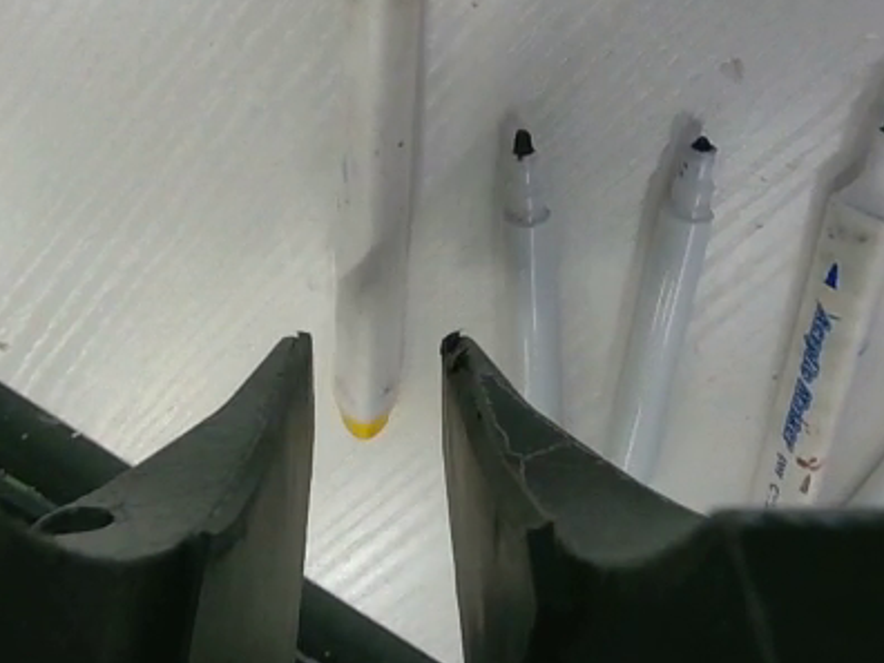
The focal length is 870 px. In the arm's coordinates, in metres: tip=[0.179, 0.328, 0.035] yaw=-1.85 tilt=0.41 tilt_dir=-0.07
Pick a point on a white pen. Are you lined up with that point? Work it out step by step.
White pen: pixel (673, 262)
Spot straight below the gripper: (388, 284)
Gap right in the picture: about 0.053 m
Gap up in the picture: about 0.009 m
Picture right, in the arm's axes = (cos(yaw), sin(yaw)) = (cos(-1.85), sin(-1.85)) = (-0.276, -0.961)
Picture up, in the arm's axes = (-sin(yaw), cos(yaw)) = (0.961, -0.276)
Move = gap right * picture right + gap up * picture up = 0.053 * (-0.276, -0.961) + 0.009 * (0.961, -0.276) = (-0.006, -0.053) m
New position = tip + move = (0.179, 0.328) + (-0.006, -0.053) = (0.173, 0.275) m
Length of the move = sqrt((-0.006)^2 + (-0.053)^2) = 0.053 m
Lined up (within 0.02 m)? 0.053 >= 0.02, so no
